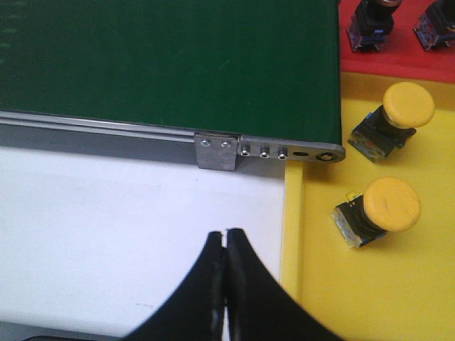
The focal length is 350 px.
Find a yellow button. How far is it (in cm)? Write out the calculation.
Location: (392, 206)
Opposite edges: (363, 204), (420, 204)
Size in the image = 420 - 363 = 57 px
Physical size ≈ 3.7 cm
Distance from the camera = focal length × physical size / size in the image = 350 × 3.7 / 57 = 22.7 cm
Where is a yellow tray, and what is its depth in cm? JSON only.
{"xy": [387, 289], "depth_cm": 28.7}
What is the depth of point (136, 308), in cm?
27.7
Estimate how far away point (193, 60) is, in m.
0.281
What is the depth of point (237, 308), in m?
0.077
